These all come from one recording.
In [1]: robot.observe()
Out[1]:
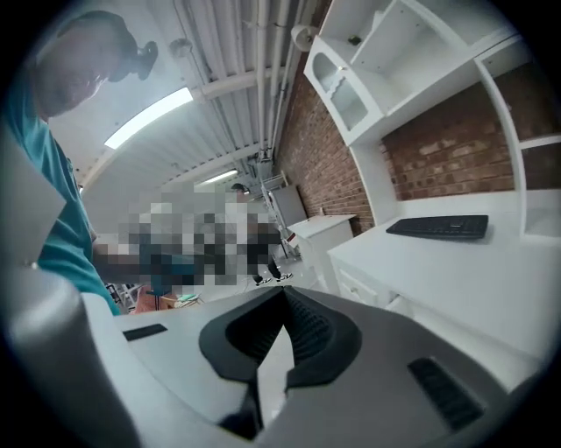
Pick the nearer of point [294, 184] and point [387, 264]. Point [387, 264] is nearer the lens.
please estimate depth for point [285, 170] About 311.3 centimeters from the camera.
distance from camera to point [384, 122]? Its depth is about 42.5 centimeters.
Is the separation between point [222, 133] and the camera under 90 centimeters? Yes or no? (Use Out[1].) no
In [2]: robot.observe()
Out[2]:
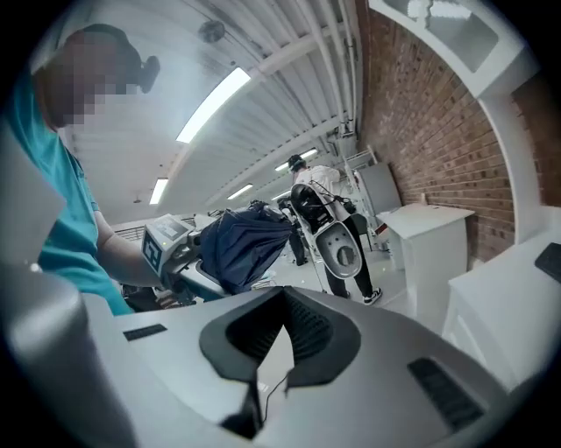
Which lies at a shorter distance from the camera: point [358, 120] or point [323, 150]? The nearer one is point [358, 120].
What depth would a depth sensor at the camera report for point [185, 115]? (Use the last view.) Approximately 126.2 centimeters.
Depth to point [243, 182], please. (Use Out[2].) I'd estimate 411.3 centimeters.
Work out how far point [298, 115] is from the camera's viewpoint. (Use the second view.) 210.4 centimeters from the camera.
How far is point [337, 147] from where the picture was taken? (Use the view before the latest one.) 115.7 centimeters.
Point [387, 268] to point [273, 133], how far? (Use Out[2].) My estimate is 312.3 centimeters.
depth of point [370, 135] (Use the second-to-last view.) Somewhere near 56.0 centimeters.
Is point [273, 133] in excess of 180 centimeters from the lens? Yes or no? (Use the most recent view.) yes
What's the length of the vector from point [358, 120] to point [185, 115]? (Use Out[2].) That's roughly 304.9 centimeters.
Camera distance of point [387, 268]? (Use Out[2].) Estimated at 152.6 centimeters.
